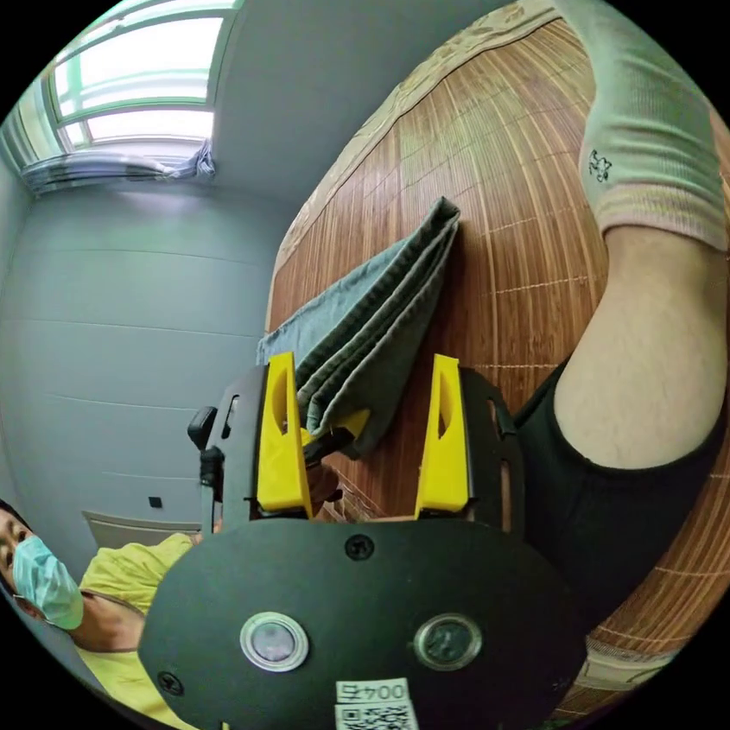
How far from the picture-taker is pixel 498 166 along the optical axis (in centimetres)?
14.5

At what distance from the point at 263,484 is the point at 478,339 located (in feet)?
0.562

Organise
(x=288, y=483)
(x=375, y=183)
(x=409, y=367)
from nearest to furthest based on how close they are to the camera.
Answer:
(x=288, y=483) < (x=409, y=367) < (x=375, y=183)

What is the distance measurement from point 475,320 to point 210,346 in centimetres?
175.8

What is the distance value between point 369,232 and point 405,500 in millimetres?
350

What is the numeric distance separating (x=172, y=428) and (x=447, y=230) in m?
1.939

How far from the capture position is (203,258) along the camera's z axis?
55.88 inches

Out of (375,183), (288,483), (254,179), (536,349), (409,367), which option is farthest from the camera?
(254,179)

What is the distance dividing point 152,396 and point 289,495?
1.919m

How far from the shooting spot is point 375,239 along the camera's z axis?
308mm

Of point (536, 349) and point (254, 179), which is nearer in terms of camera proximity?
point (536, 349)

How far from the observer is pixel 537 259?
0.431 feet

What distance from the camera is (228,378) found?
1551 mm

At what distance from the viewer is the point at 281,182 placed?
1.335 m

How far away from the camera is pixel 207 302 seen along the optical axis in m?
1.459

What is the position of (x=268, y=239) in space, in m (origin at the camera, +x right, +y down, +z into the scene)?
(-0.750, -0.968, 1.629)

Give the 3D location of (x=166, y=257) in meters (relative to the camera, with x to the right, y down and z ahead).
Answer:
(-1.440, -0.780, 1.280)

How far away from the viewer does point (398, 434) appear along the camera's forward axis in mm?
243

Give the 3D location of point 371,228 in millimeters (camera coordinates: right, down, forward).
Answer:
(10, -199, 318)

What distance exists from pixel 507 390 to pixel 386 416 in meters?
0.122

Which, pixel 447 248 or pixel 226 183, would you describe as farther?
pixel 226 183

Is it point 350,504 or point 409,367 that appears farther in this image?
point 350,504

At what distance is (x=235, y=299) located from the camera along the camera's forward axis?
5.079 feet
